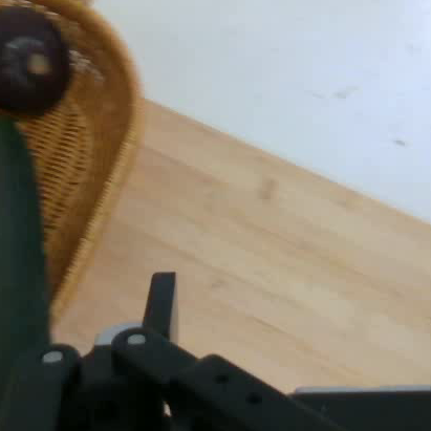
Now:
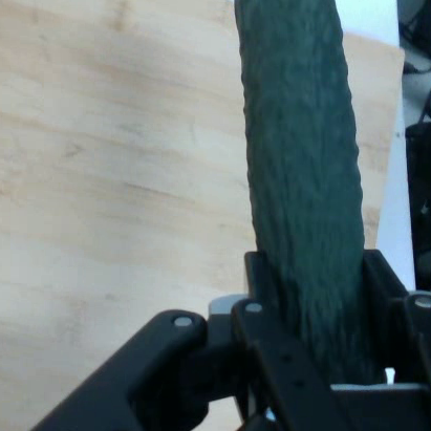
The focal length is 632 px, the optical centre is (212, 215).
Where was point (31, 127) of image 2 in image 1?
[190, 260]
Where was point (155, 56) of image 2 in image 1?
[290, 224]
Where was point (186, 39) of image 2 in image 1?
[315, 215]
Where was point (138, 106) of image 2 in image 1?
[271, 259]
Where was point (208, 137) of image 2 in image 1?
[320, 293]
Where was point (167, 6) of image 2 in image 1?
[305, 189]
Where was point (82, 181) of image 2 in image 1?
[218, 307]
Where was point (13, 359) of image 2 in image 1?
out of view
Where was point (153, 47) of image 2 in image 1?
[290, 217]
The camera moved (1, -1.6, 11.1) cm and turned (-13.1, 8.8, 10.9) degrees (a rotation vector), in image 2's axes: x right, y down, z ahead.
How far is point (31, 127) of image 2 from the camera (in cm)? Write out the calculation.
In image 1: (190, 260)
Lens distortion: small
Corrected for the turn = (190, 260) rotated by (13.1, -8.8, -10.9) degrees = (86, 128)
Shift in x = 86 − 31 = 55 px
Pixels from centre = 86 − 212 = -126 px
Depth = (focal length × move right − pixels from centre × move ahead) / shift = (632 × 1 − (-126) × 11.1) / 55 = (632 − (-1398.6)) / 55 = 2030.6 / 55 = 36.9 cm
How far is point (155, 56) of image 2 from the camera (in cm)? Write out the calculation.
In image 1: (290, 224)
Lens distortion: small
Corrected for the turn = (290, 224) rotated by (13.1, -8.8, -10.9) degrees = (180, 72)
Shift in x = 180 − 155 = 25 px
Pixels from centre = 180 − 212 = -32 px
Depth = (focal length × move right − pixels from centre × move ahead) / shift = (632 × 1 − (-32) × 11.1) / 25 = (632 − (-355.2)) / 25 = 987.2 / 25 = 39.5 cm
